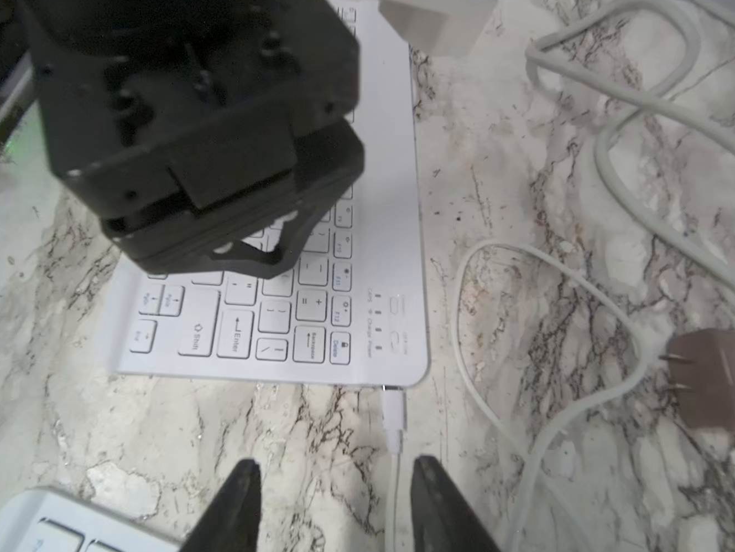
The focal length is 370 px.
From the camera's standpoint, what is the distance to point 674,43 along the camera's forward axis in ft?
1.032

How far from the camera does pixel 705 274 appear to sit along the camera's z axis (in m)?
0.238

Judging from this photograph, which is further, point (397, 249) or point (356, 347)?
point (397, 249)

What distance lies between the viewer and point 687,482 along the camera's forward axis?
19.1 centimetres

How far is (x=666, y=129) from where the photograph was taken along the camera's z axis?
10.88 inches

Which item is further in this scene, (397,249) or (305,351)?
(397,249)

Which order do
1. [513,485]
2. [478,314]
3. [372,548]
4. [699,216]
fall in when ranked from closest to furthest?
[372,548]
[513,485]
[478,314]
[699,216]

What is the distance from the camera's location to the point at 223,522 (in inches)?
2.76

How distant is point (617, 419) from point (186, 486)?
7.90 inches

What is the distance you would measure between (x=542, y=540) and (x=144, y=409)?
178 millimetres

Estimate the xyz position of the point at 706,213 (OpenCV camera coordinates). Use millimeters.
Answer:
(207, -36, 255)

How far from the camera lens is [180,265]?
0.299 feet

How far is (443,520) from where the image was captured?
76 millimetres

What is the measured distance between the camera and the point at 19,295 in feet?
0.515

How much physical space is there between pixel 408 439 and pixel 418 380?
0.025m

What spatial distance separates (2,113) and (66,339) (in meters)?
0.134

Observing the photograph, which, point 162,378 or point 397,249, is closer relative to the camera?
point 162,378

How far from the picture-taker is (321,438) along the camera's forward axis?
163 millimetres

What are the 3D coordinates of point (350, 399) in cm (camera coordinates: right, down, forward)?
(-0.9, 5.3, 17.2)

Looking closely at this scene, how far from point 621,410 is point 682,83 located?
242mm

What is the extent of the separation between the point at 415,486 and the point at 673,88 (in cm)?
33.3

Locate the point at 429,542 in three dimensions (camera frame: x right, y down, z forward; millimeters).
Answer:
(13, 55, 86)

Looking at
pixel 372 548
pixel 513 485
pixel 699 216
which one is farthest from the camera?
pixel 699 216
